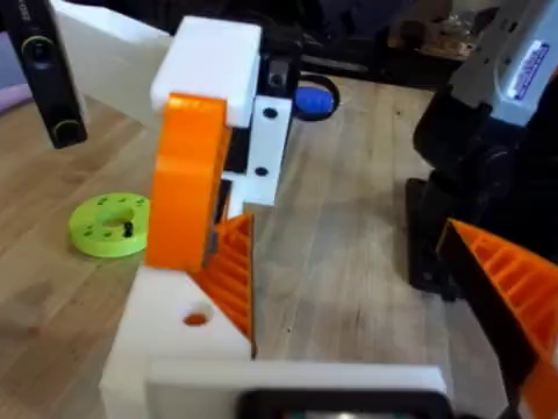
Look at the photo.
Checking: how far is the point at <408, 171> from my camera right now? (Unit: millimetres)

603 millimetres

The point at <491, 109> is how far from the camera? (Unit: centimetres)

36.0 centimetres

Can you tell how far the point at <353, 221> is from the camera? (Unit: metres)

0.493 metres

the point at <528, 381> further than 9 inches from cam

no

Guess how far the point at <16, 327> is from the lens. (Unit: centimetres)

32.4 centimetres

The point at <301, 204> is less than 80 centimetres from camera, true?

yes

